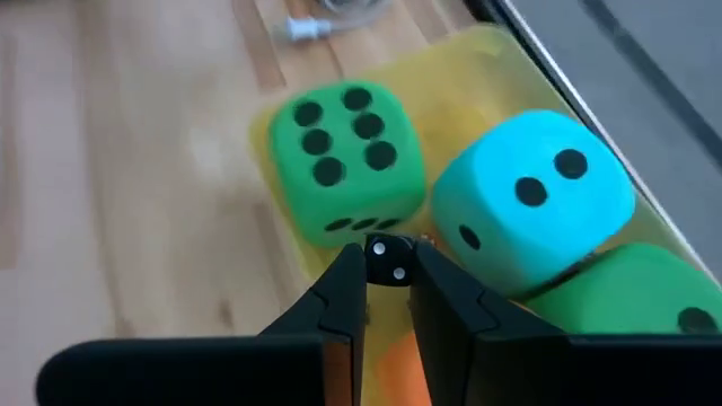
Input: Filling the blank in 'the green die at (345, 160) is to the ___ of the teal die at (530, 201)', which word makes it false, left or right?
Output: right
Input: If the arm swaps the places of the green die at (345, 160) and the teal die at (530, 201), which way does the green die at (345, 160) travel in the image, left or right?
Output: right
